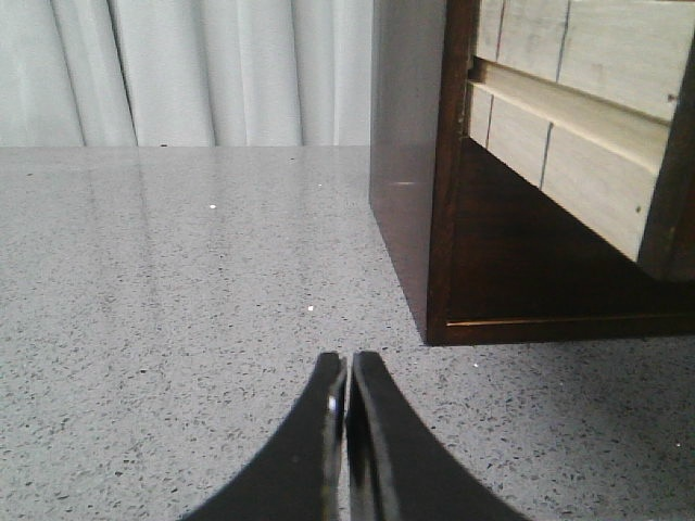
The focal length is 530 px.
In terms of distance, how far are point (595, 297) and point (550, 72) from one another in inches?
6.32

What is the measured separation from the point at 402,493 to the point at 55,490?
0.197 metres

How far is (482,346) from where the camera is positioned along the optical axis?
295 mm

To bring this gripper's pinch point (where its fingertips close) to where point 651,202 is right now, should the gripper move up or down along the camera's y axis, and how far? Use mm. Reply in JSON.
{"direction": "up", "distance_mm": 42}

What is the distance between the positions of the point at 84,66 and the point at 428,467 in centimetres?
76.8

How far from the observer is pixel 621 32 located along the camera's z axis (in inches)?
5.37

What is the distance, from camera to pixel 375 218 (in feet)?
1.584

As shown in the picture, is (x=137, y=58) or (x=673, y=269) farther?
(x=137, y=58)

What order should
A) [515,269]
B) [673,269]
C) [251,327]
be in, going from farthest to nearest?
[251,327], [515,269], [673,269]

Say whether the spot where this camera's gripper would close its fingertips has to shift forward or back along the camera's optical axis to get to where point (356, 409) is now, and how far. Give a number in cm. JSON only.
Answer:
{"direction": "back", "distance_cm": 2.4}

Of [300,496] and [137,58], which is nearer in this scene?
[300,496]

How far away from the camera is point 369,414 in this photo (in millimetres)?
86

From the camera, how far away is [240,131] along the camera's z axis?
2.462 feet

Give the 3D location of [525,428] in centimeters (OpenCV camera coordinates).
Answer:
(7.8, 8.4, 23.8)

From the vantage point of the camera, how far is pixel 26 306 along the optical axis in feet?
1.115

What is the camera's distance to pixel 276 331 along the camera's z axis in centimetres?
31.1

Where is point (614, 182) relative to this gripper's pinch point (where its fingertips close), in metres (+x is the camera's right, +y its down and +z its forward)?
(0.071, -0.048, 0.027)

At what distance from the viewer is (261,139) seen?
0.755 m

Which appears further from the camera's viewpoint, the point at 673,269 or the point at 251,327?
the point at 251,327

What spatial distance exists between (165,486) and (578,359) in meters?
0.209

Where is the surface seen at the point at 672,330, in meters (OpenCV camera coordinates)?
(0.182, 0.051, 0.304)

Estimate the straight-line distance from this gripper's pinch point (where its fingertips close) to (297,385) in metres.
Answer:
0.156

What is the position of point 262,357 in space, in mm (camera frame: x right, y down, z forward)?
(-46, 64, 288)

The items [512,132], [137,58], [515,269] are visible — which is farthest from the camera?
[137,58]

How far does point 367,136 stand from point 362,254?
388mm

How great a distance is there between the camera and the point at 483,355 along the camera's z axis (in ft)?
0.945

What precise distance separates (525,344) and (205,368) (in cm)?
17.3
